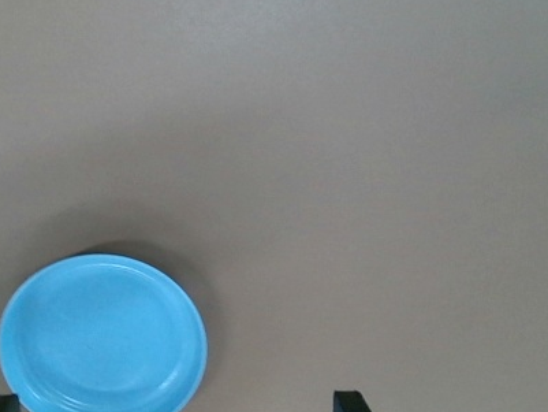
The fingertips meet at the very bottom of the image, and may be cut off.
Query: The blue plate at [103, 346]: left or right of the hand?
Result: Left.
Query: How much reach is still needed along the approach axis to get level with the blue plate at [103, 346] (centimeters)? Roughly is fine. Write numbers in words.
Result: Thirty-six centimetres.
